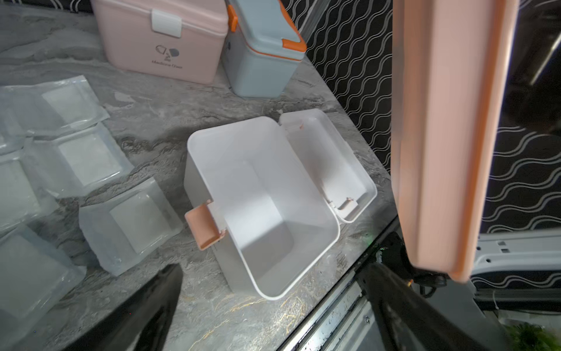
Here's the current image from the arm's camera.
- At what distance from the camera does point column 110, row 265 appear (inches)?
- 9.9 in
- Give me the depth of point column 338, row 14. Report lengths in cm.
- 71.5 cm
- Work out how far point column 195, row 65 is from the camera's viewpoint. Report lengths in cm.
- 42.5 cm
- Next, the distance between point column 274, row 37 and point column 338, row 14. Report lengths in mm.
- 463 mm
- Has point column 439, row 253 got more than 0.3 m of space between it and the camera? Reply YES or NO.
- NO
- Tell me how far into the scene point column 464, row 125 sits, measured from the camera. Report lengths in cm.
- 10.8 cm
